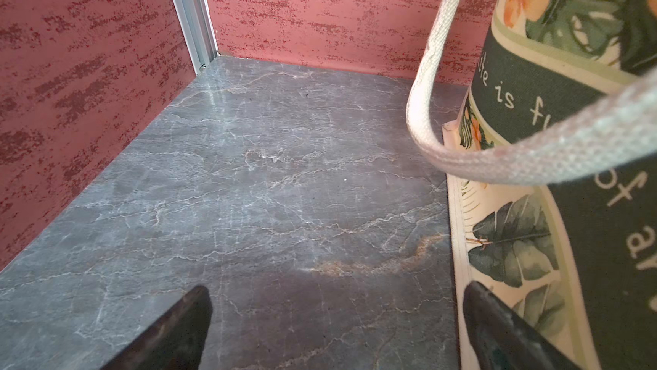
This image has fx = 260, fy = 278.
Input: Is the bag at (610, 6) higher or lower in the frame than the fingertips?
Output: higher
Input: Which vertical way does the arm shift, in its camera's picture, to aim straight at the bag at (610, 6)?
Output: up
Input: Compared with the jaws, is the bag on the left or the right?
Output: right
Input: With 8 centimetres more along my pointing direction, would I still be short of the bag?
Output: no
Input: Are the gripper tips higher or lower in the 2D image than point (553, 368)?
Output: higher
